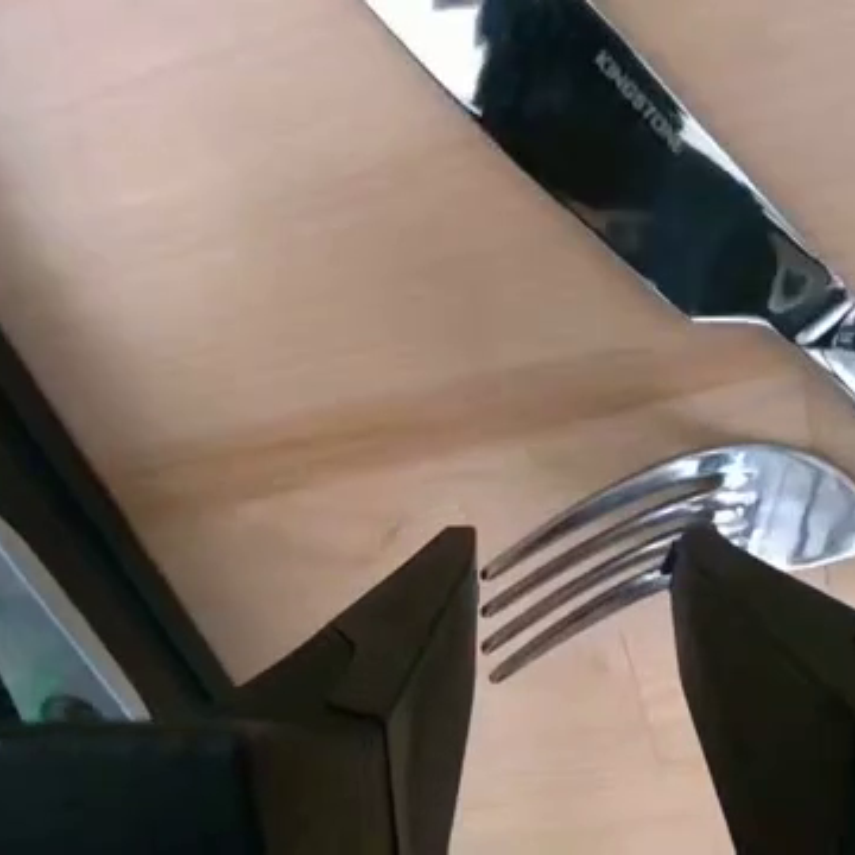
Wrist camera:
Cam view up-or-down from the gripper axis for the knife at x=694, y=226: up
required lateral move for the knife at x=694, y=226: right
